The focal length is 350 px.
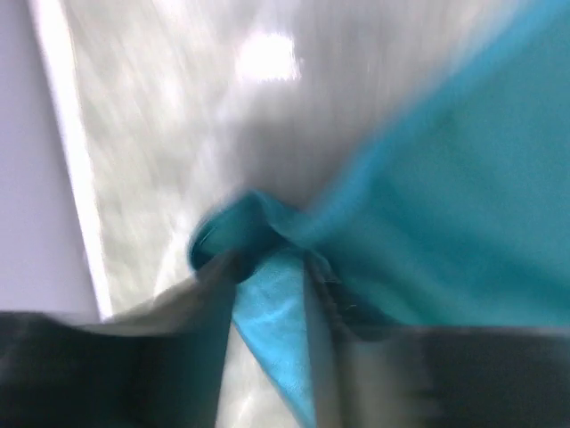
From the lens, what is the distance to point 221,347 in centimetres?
11.9

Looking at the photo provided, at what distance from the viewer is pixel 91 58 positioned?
0.136 metres

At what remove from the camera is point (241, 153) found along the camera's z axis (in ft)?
0.477

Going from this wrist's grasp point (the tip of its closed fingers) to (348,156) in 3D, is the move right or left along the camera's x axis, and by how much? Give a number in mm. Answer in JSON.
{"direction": "right", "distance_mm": 32}

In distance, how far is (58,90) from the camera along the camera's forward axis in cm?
14.3

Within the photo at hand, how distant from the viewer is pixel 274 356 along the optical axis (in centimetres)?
15.6

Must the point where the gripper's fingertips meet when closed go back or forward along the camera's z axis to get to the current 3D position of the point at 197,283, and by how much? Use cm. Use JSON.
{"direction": "back", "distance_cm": 4.7}

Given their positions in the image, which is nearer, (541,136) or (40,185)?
(541,136)

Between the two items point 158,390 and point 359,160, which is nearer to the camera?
point 158,390

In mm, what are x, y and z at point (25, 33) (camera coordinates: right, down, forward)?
(-102, -72, 136)

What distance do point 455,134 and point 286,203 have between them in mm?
71

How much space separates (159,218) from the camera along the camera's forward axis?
0.163 m

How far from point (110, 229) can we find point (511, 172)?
0.577ft

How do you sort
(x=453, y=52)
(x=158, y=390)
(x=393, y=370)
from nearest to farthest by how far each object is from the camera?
(x=393, y=370) < (x=158, y=390) < (x=453, y=52)

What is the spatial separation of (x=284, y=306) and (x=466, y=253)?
0.255 ft

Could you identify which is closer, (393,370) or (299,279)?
(393,370)

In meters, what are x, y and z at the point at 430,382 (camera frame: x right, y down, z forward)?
(0.013, 0.015, 0.031)

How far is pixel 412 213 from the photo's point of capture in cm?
13.7

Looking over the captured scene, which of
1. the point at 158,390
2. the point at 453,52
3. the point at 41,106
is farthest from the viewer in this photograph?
the point at 41,106

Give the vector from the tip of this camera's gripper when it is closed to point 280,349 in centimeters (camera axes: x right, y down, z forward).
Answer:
(0.4, 4.1, 0.4)

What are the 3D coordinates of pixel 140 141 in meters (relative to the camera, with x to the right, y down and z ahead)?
(-0.061, -0.032, 0.148)

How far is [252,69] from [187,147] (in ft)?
0.138

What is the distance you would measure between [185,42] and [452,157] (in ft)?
0.357

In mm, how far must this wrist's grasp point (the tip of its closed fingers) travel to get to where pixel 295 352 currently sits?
44

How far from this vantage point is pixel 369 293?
0.499 feet

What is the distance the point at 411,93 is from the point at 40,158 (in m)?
0.163

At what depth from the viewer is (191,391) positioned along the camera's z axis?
0.083 meters
